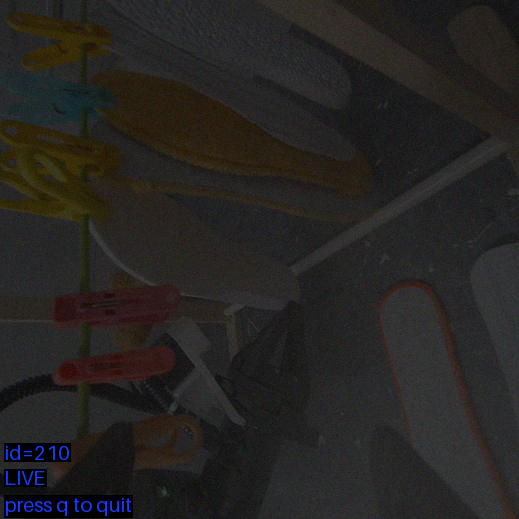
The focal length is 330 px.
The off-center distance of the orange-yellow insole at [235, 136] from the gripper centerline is 0.017 m to the left.
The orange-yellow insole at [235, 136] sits 0.240 m from the camera.
